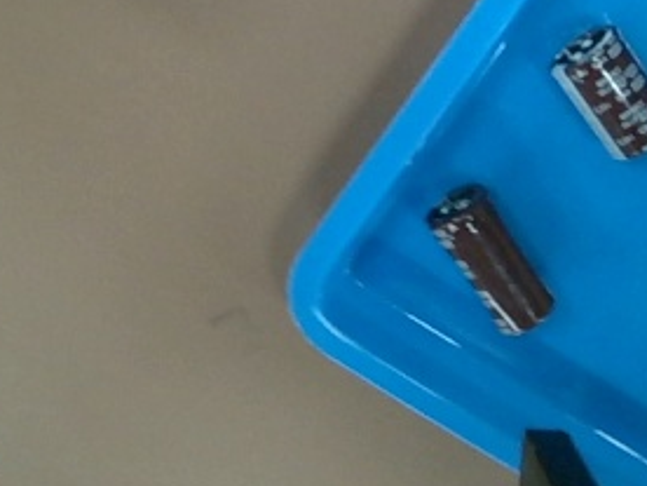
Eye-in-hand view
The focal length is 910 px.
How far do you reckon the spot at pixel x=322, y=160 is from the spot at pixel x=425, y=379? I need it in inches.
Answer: Around 4.2 in
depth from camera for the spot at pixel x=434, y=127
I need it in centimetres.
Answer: Around 36.0 cm
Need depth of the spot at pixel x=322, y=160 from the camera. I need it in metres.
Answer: Around 0.405 m
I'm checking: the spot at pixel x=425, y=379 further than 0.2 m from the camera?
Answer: Yes
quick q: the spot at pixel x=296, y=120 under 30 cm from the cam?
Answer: No
